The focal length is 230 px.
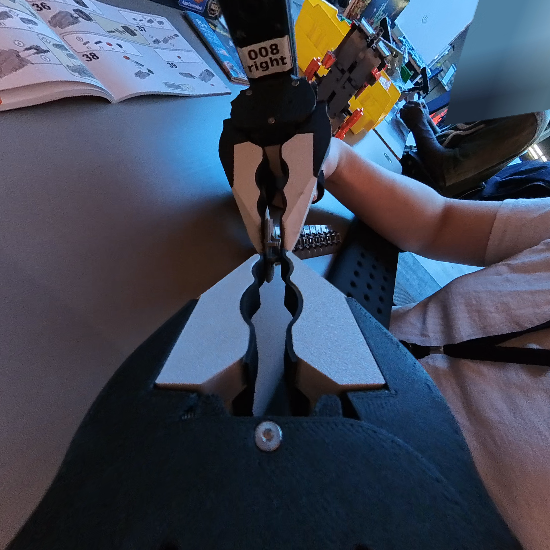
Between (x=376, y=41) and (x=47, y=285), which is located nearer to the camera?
(x=47, y=285)

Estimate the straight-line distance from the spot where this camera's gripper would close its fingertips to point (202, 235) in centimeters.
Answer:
8.7

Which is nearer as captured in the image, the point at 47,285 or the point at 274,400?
the point at 47,285

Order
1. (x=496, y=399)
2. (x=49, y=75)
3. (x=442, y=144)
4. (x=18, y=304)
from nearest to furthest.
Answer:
(x=18, y=304), (x=49, y=75), (x=496, y=399), (x=442, y=144)

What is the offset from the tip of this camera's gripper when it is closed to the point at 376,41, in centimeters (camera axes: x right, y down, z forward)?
(14.9, -32.6, 18.4)

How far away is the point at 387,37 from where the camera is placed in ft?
2.760

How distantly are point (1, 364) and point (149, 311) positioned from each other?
6.8 centimetres

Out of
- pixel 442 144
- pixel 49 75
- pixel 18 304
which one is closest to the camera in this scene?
pixel 18 304

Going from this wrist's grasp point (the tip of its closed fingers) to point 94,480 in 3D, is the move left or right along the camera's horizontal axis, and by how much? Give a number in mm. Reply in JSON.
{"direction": "left", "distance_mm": 34}

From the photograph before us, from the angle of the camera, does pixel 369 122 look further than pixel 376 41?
Yes

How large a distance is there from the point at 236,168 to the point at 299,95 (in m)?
0.081

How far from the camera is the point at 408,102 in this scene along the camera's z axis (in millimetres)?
1019

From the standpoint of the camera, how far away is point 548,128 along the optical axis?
3.984 metres

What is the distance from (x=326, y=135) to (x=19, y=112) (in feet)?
0.720

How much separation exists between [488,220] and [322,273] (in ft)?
0.850

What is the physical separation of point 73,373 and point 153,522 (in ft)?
0.402

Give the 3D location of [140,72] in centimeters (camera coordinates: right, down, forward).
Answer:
(-13.8, -20.8, 23.7)

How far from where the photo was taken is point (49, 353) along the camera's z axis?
0.401ft

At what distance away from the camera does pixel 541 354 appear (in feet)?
0.681

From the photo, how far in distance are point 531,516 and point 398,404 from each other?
0.249 m

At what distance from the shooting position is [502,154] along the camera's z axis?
879mm

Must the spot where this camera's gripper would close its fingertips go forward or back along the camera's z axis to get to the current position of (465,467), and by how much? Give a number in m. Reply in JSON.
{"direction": "back", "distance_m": 0.104}

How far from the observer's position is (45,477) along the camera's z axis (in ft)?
0.345

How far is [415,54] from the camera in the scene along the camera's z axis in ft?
9.419

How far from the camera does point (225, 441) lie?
0.049m

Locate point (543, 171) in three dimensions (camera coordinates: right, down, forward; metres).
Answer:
(1.056, -0.407, 0.908)

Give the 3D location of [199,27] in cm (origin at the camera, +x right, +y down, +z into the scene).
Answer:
(-11.4, -37.3, 34.9)
